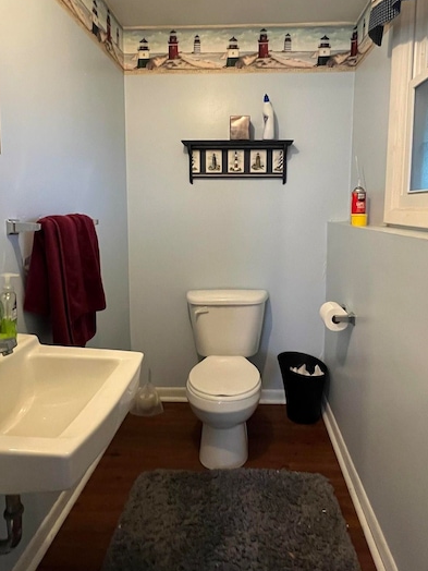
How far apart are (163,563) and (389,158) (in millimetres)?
1780

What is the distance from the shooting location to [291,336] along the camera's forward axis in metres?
2.18

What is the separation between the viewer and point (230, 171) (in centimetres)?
195

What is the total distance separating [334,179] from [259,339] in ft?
3.52

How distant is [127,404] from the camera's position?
93cm

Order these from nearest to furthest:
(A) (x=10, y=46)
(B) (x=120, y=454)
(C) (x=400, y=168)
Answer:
(A) (x=10, y=46) < (C) (x=400, y=168) < (B) (x=120, y=454)

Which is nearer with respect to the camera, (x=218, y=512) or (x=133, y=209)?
(x=218, y=512)

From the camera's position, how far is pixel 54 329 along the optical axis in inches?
48.6

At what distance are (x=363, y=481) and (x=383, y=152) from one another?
1.42 m

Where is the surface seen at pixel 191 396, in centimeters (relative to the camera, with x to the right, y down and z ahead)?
(-10, 49, 164)

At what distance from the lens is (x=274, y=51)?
1797 millimetres

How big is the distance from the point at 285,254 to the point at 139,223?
0.94 m

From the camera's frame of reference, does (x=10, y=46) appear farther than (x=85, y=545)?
No

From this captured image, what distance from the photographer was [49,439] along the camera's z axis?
685 mm

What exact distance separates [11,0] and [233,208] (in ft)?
4.45

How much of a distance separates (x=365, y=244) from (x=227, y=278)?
3.05ft

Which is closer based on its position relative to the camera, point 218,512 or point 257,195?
point 218,512

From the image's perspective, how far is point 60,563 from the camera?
1351 mm

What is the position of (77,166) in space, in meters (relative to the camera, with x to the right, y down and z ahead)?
(-0.61, -0.55, 1.47)

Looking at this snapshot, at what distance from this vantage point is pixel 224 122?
1.92 meters

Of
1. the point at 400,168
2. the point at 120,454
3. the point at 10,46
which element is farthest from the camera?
the point at 120,454

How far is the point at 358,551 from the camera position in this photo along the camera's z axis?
1.33 metres

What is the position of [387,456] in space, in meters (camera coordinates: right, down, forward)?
(0.61, 0.57, 1.22)
